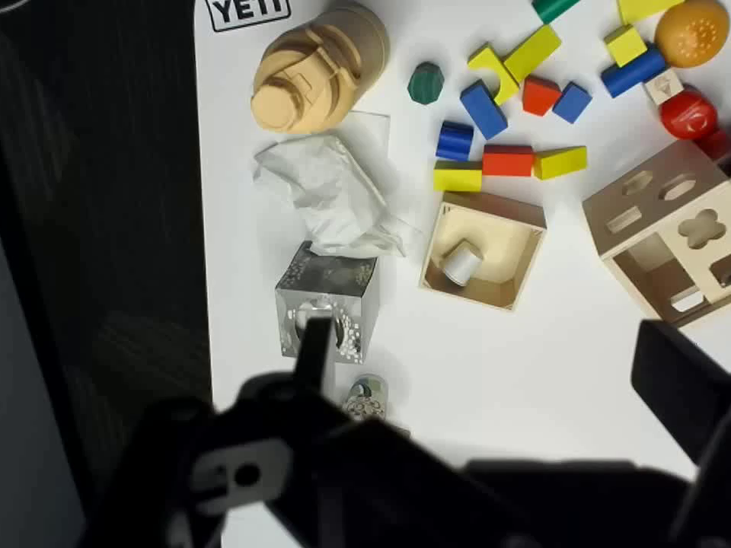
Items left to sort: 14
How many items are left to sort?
14 items

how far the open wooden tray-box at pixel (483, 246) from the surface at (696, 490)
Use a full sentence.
The direct distance between the open wooden tray-box at pixel (483, 246) and the surface at (696, 490) works out to 69.8 cm.

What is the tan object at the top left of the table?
It is a tan bottle with a lid.

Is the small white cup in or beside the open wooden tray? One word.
In

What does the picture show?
A gripper's view of a white table with colorful blocks, wooden boxes, a bottle, crumpled white material and a patterned box.

